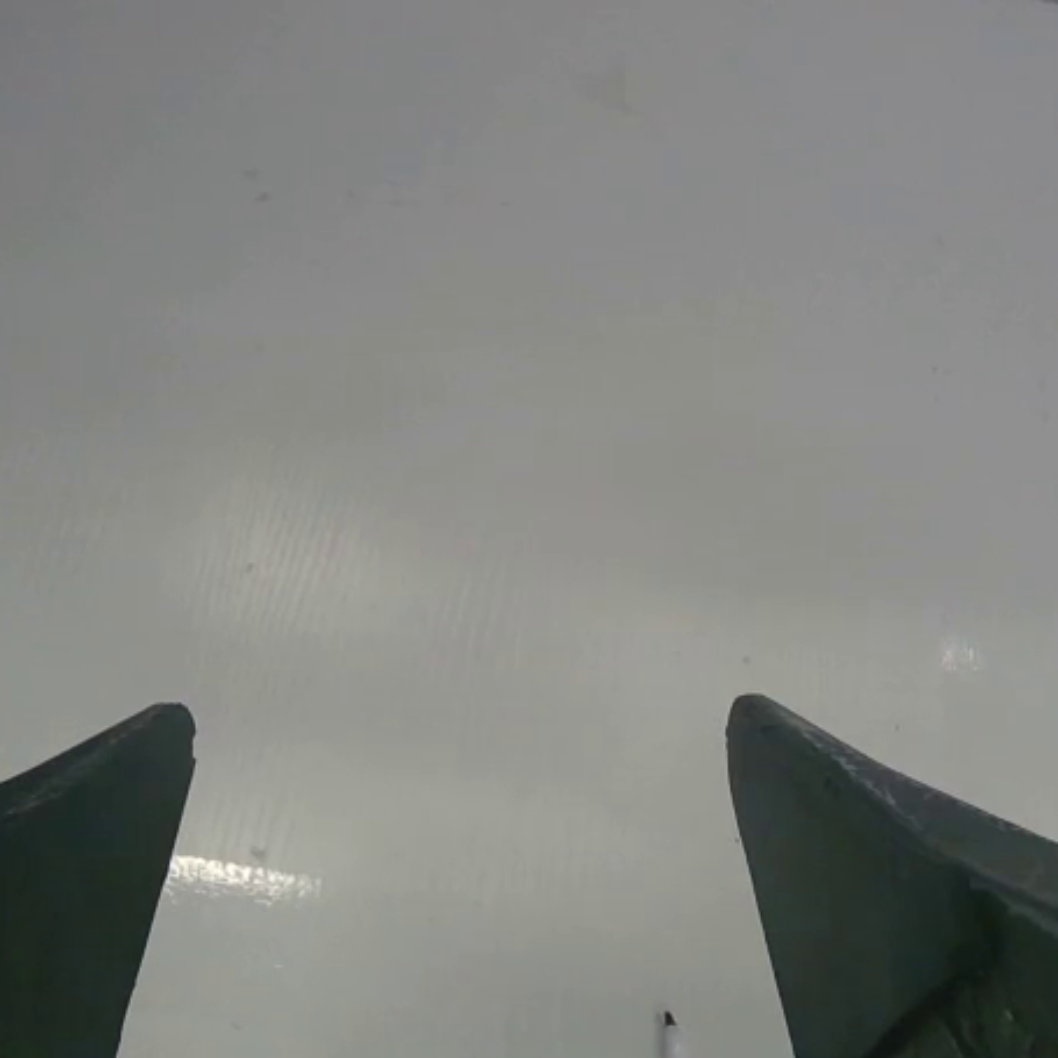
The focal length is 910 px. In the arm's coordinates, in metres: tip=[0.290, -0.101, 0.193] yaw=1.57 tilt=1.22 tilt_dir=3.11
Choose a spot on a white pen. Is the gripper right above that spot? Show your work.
White pen: pixel (673, 1056)
Where the gripper would land: (437, 832)
Offset right in the picture ≈ 0.078 m
Offset up in the picture ≈ -0.070 m
Picture right, in the arm's axes = (cos(yaw), sin(yaw)) = (cos(1.57), sin(1.57)) = (0.001, 1.000)
Picture up, in the arm's axes = (-sin(yaw), cos(yaw)) = (-1.000, 0.001)
Move = offset right × picture right + offset up × picture up = 0.078 × (0.001, 1.000) + (-0.070) × (-1.000, 0.001) = (0.070, 0.078) m
New position = tip + move = (0.290, -0.101) + (0.070, 0.078) = (0.360, -0.023) m
Length of the move = √(0.070² + 0.078²) = 0.105 m
Lined up (within 0.02 m)? 0.105 ≥ 0.02, so no
